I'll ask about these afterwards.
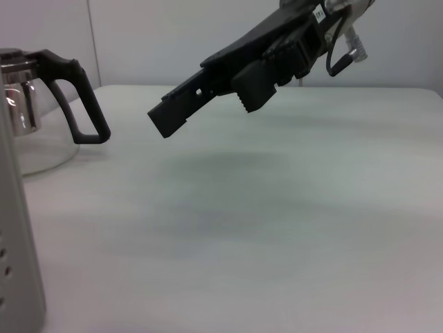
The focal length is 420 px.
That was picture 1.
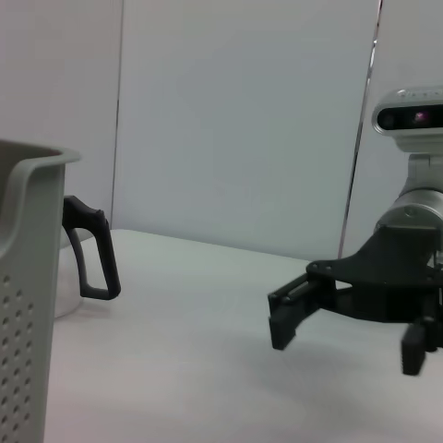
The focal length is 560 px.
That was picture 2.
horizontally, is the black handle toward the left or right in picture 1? left
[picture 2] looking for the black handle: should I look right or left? left
